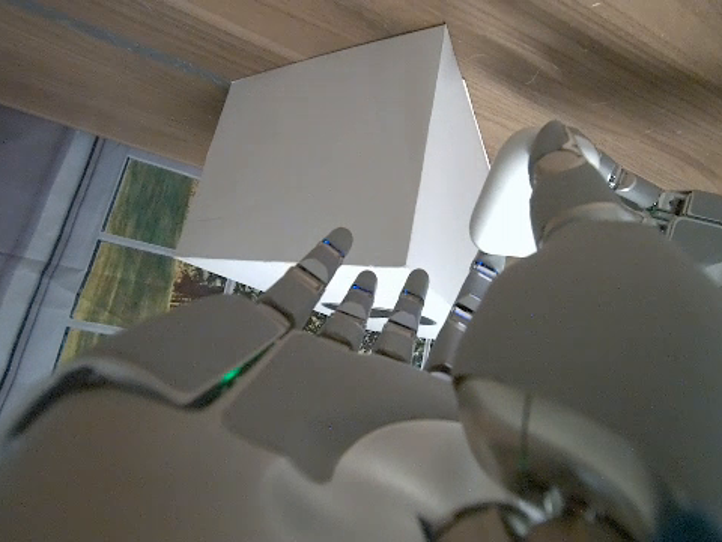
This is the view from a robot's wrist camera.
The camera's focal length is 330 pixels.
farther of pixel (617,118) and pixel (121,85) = Pixel (121,85).
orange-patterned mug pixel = Not in view.
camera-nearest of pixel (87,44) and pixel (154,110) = Pixel (87,44).
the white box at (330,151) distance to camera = 0.29 m.
